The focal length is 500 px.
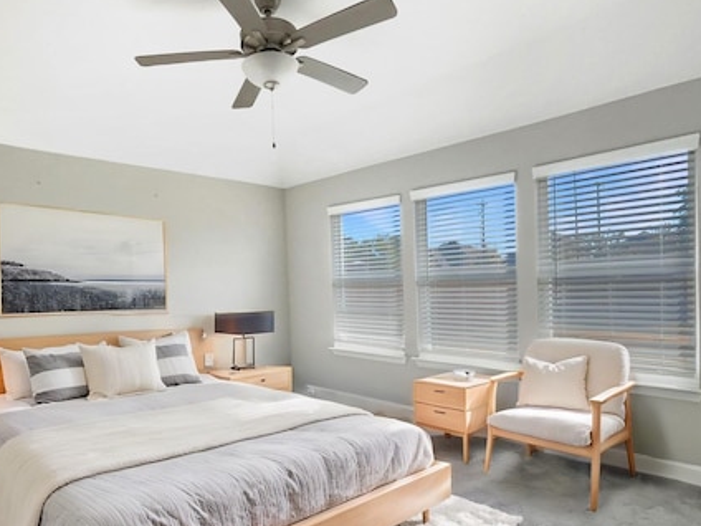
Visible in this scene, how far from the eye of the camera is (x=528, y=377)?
372cm

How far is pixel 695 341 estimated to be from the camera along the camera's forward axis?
11.0ft

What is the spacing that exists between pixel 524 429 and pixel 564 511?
1.70 ft

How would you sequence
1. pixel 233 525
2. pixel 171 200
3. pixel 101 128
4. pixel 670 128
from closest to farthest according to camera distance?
pixel 233 525, pixel 670 128, pixel 101 128, pixel 171 200

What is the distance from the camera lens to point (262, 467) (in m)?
2.12

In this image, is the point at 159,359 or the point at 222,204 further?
the point at 222,204

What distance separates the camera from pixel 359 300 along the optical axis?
5293 millimetres

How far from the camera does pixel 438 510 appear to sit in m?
2.91

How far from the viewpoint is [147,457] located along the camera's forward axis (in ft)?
7.06

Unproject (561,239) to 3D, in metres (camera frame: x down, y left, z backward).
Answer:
(-0.17, -1.60, -3.93)

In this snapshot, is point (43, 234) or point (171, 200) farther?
point (171, 200)

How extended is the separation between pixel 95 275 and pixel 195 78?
1907 mm

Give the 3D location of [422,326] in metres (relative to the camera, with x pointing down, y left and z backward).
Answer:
(0.62, -0.67, -4.77)

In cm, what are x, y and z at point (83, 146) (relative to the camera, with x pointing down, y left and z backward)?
(-97, 225, -414)

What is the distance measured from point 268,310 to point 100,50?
3173mm

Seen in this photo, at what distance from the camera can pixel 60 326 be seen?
4.04 meters

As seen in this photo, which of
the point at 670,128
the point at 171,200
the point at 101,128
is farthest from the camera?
the point at 171,200

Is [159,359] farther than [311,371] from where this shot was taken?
No

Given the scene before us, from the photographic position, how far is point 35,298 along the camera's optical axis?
153 inches

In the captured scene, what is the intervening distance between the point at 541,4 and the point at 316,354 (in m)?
3.90

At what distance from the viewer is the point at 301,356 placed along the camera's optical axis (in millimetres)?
5740

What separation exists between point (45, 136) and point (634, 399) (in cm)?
480

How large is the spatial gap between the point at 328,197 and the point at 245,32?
10.5 ft
